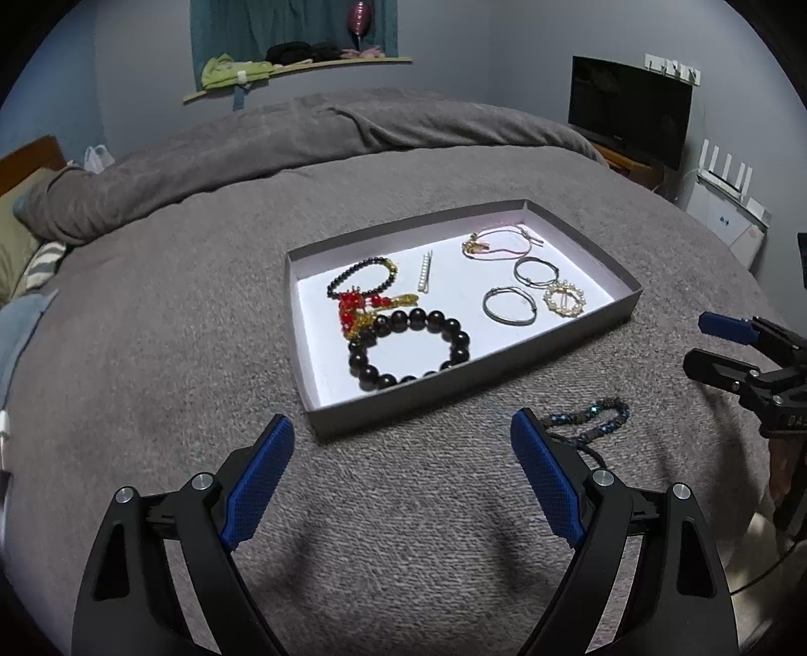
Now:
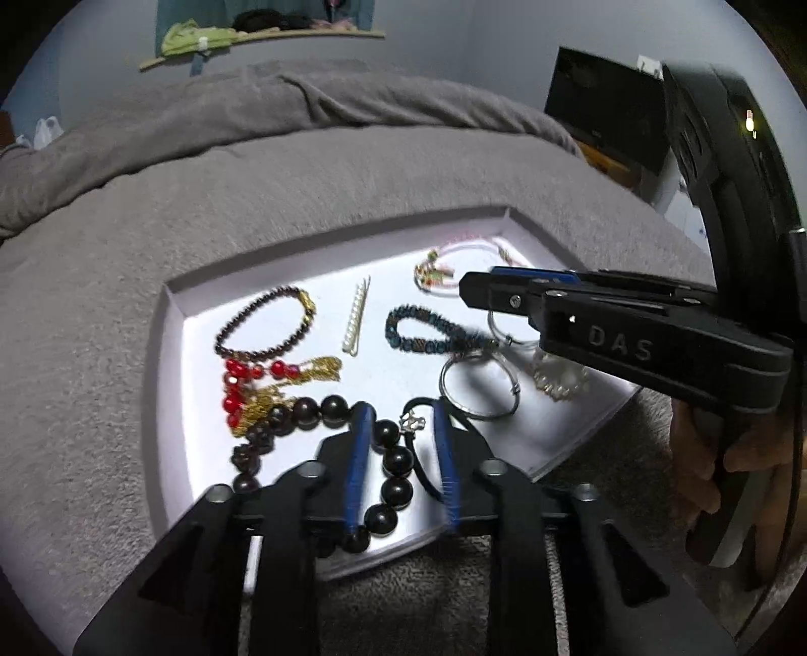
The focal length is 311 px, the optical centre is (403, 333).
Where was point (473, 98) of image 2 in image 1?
[499, 118]
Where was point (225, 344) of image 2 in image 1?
[334, 291]
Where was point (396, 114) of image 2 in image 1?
[435, 137]
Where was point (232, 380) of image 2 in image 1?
[345, 308]
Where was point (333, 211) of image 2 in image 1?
[399, 213]
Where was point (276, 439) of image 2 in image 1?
[378, 339]
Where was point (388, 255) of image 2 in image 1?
[443, 237]
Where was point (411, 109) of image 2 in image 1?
[447, 132]
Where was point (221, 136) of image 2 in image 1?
[290, 161]
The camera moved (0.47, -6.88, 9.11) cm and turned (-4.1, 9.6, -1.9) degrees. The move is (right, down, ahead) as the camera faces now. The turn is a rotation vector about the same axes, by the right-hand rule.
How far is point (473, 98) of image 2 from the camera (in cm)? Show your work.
Same point in image 1: (499, 118)
Lens distortion: too large to triangulate
Estimated depth ≈ 57.1 cm
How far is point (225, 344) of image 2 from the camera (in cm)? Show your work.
Same point in image 1: (334, 291)
Lens distortion: too large to triangulate
Estimated depth ≈ 17.6 cm
